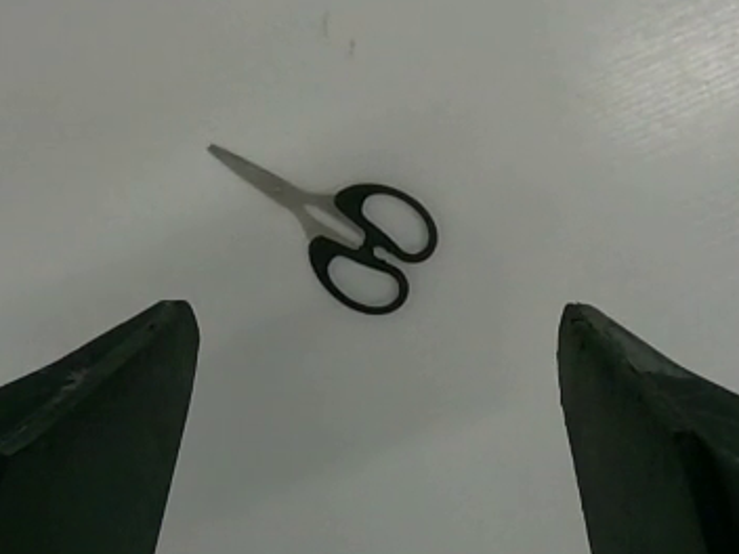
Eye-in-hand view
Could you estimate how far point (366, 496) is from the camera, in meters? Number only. 0.405
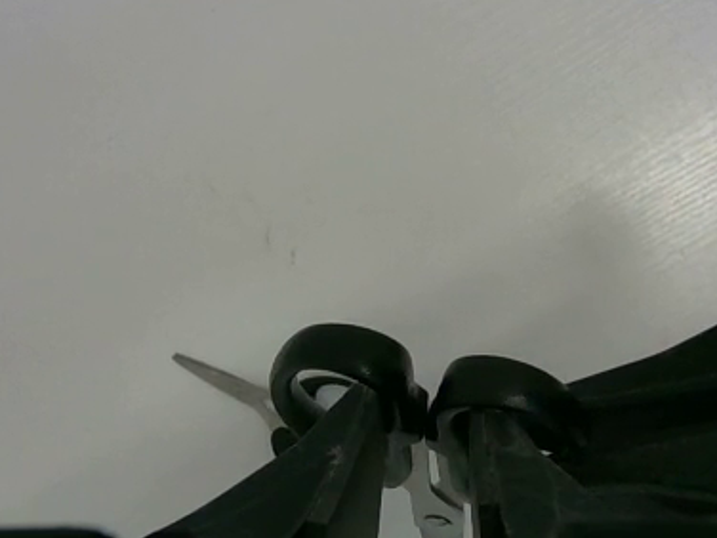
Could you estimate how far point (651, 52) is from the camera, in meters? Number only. 0.351
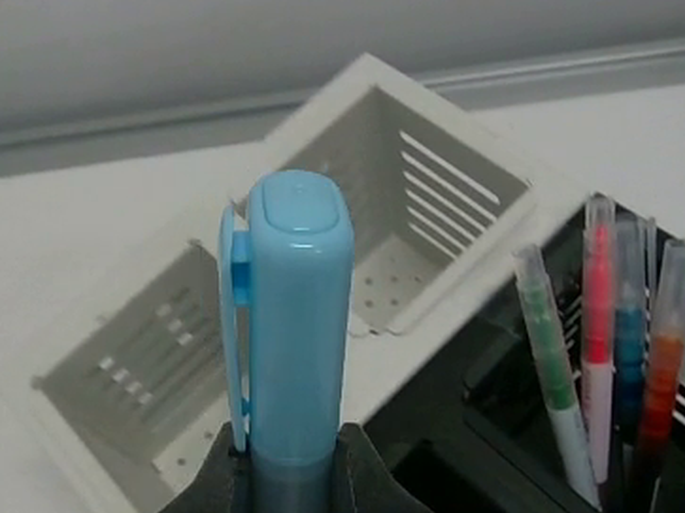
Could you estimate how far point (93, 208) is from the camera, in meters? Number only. 0.450
